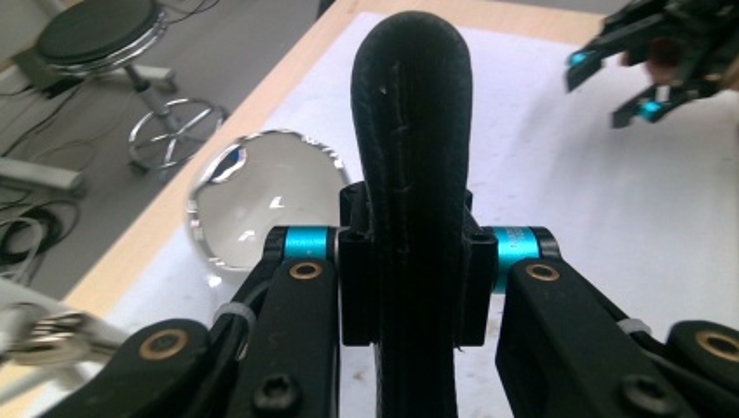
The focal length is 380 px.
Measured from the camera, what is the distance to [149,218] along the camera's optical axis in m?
0.44

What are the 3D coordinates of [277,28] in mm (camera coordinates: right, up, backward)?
(-437, 859, -1791)

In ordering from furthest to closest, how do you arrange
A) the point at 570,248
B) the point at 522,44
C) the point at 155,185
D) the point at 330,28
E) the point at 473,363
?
1. the point at 155,185
2. the point at 330,28
3. the point at 522,44
4. the point at 570,248
5. the point at 473,363

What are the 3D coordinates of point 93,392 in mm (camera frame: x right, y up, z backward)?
(-38, -25, -51)

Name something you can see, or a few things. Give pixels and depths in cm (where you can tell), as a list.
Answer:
- case [410, 175]: 7.8 cm
- shiny round glass dome [251, 197]

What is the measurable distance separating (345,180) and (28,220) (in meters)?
1.49

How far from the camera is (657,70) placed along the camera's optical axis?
0.34 metres

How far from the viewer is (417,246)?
81 millimetres

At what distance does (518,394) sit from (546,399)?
14 millimetres

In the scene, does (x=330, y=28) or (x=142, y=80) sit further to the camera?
(x=142, y=80)

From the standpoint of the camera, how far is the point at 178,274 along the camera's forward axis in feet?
1.21

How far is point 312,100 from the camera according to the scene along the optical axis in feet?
1.64

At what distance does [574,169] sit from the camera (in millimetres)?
390

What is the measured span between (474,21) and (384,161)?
59.4 cm

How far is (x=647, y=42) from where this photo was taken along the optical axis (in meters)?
0.34

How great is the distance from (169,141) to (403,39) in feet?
4.82

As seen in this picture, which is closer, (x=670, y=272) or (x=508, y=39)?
(x=670, y=272)

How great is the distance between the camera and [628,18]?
13.50 inches
